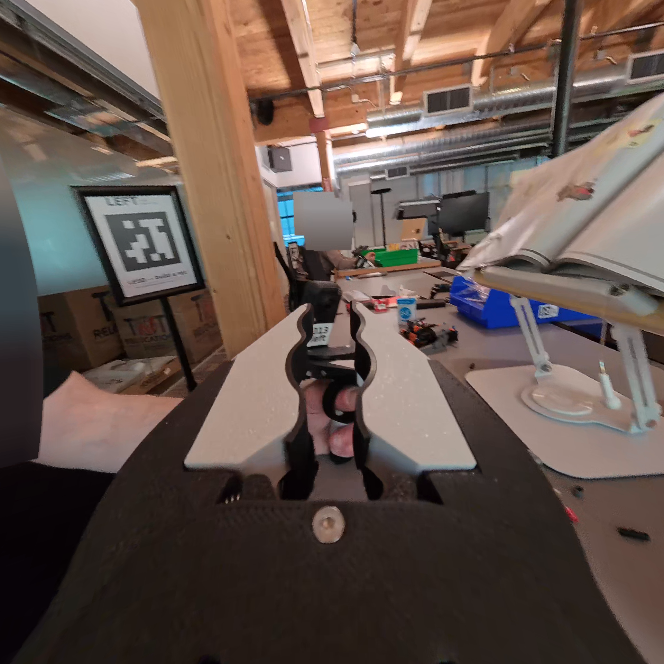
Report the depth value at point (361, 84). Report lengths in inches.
The camera is 177.9 in from point (361, 84).
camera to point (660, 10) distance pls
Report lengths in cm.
373.8 cm, roughly.
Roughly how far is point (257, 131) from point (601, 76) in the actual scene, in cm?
It's about 514.8 cm.
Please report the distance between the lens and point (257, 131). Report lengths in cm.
That's 491.1 cm.
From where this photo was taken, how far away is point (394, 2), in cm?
Approximately 306.8 cm.
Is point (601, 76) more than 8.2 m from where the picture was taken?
No
